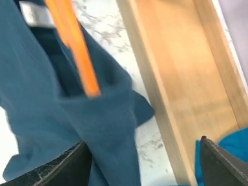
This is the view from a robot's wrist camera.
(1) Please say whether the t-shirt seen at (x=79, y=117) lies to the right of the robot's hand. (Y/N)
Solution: N
